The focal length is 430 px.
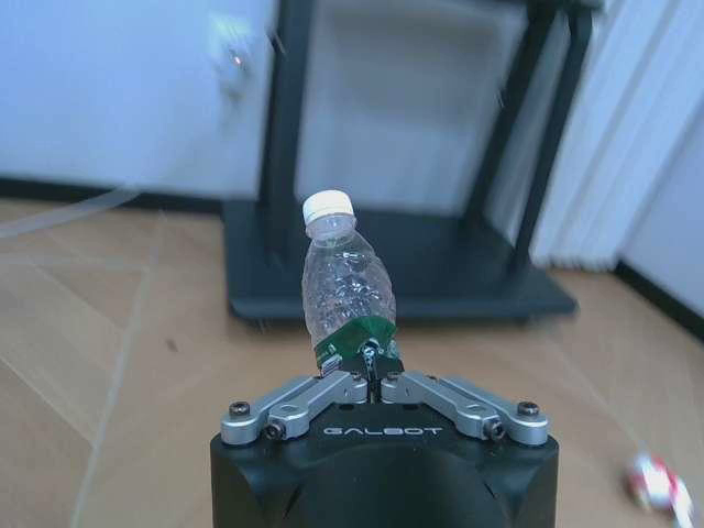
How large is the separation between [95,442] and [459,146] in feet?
3.186

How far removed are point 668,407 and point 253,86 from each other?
3.399 feet

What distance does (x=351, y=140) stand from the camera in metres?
1.020

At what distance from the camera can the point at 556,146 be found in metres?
0.832

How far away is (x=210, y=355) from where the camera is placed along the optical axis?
2.209ft

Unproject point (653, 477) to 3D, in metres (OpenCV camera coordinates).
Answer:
(0.417, 0.286, 0.581)

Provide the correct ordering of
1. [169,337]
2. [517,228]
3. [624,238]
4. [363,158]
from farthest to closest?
[624,238] → [363,158] → [517,228] → [169,337]

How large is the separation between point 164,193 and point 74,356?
0.485m

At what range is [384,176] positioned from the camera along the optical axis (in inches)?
42.90

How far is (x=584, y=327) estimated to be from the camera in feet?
3.207

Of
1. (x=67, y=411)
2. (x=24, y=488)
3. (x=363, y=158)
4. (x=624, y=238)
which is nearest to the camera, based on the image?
(x=24, y=488)

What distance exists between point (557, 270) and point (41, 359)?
1.186 m

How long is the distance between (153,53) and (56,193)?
14.74 inches

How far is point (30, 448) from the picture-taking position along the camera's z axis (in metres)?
0.490

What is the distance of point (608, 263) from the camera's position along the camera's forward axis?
1.212 m

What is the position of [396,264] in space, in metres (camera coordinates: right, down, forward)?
(0.098, -0.006, 0.861)

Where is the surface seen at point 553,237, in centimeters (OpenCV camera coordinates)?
(53.8, -8.0, 111.7)

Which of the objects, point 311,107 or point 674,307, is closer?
point 311,107

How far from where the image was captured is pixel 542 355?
85.5cm

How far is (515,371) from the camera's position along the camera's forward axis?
0.796 metres

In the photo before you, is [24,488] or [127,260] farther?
[127,260]

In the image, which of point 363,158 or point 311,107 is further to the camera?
point 363,158

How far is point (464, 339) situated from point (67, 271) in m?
0.751
